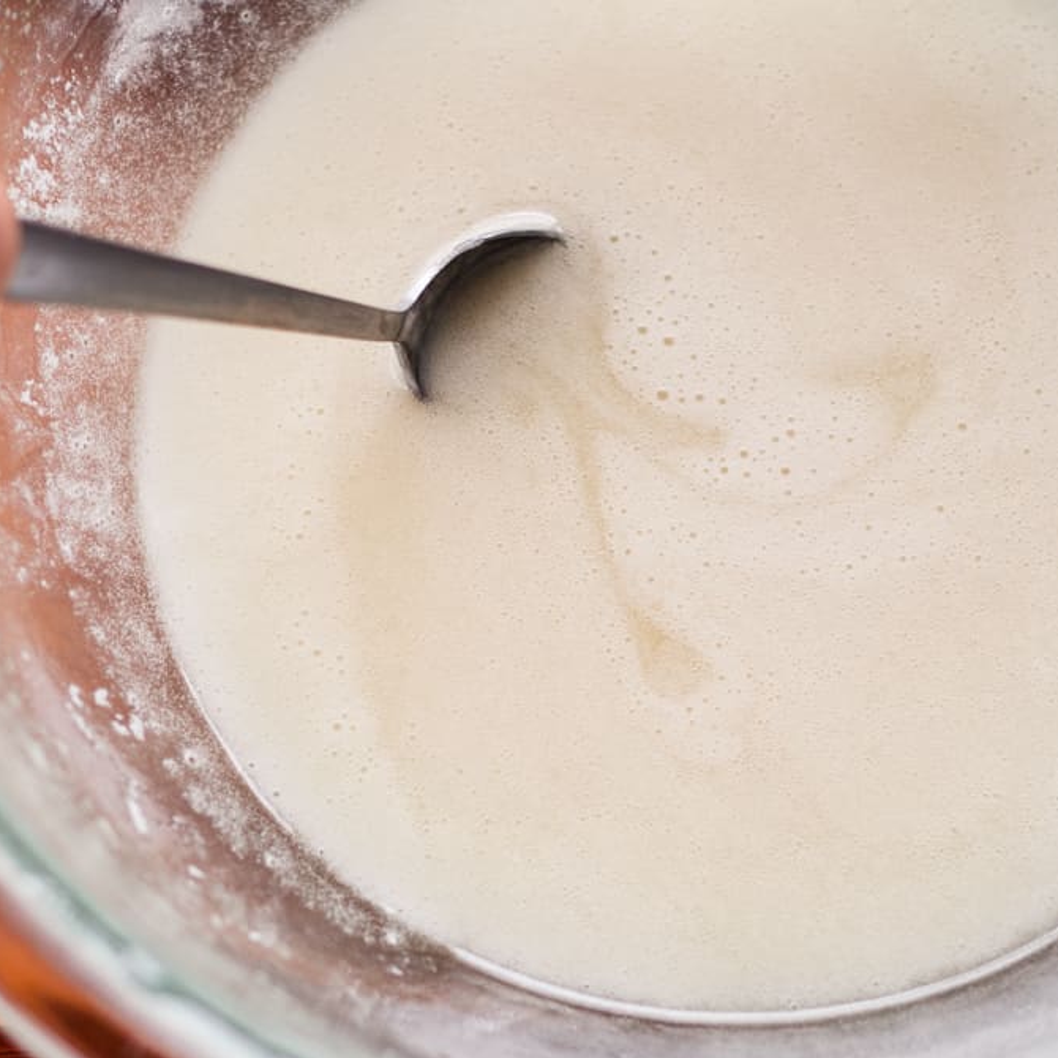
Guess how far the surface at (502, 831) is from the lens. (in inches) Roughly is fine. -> 18 inches
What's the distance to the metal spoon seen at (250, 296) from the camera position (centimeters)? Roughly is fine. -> 38 centimeters
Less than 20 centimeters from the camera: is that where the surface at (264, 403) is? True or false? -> False
